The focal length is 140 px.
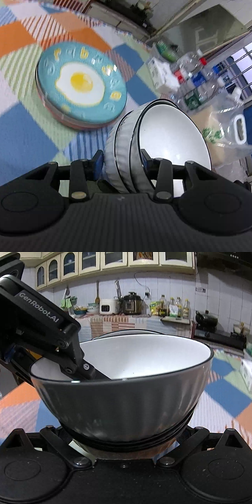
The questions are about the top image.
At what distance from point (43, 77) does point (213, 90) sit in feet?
1.645

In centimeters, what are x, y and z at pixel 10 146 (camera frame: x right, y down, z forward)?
(-17.9, 3.4, 17.0)

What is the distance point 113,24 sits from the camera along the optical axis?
1.140 metres

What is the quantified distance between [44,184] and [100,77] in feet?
0.976

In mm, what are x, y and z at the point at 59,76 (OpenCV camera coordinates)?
(-127, -93, 246)

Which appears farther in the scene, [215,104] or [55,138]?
[215,104]

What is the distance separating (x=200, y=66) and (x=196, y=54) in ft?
0.245

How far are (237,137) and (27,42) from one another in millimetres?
667

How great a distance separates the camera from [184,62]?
1.760ft

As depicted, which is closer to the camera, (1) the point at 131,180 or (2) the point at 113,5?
(1) the point at 131,180

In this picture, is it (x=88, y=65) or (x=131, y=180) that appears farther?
(x=88, y=65)

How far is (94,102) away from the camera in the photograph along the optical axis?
28.2 centimetres

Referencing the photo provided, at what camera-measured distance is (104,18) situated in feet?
3.448

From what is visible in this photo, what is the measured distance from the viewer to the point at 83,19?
0.426 meters

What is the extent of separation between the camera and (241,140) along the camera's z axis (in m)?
0.374

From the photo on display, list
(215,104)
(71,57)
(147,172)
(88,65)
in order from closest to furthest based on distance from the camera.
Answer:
(147,172) < (71,57) < (88,65) < (215,104)

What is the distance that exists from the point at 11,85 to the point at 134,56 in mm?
463

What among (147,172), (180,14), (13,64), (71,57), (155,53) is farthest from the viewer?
(180,14)

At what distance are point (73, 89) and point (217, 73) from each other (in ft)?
1.603

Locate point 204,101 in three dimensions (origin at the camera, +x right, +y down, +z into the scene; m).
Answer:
(0.279, -0.083, 0.455)

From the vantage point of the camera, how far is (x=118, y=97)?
1.031 ft

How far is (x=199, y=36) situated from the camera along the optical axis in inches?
63.34

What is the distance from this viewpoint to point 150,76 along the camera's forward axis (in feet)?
1.770
